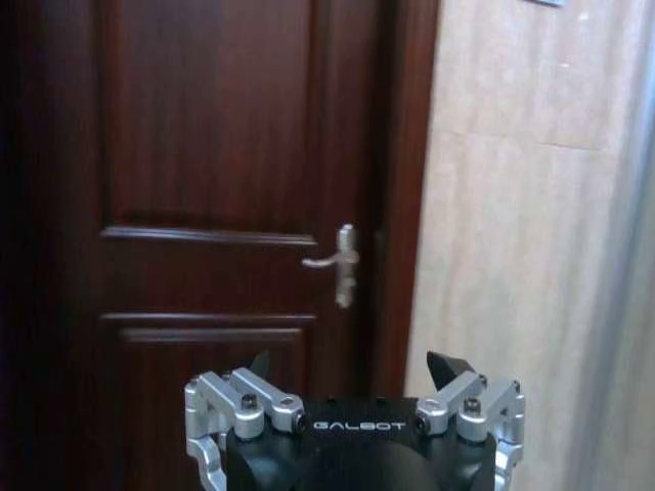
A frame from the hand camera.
* **depth reading for the spot at <54, 258> (inches):** 26
* **depth reading for the spot at <370, 232> (inches):** 29
* **depth reading for the spot at <3, 226> (inches):** 22
* **depth reading for the spot at <235, 302> (inches):** 29
* **depth reading for the spot at <78, 235> (inches):** 26
* **depth reading for the spot at <486, 45> (inches):** 26
